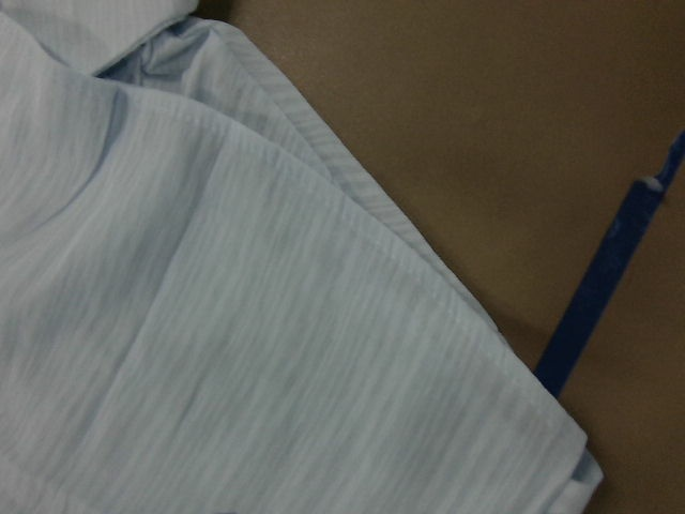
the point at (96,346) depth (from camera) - 18.7 cm.
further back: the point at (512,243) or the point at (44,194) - The point at (44,194).
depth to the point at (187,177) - 18.6 cm.
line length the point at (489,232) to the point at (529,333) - 3.6 cm.
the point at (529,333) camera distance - 16.2 cm.
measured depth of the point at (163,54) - 18.8 cm.
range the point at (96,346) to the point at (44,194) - 6.7 cm.
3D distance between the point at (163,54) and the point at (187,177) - 4.8 cm.
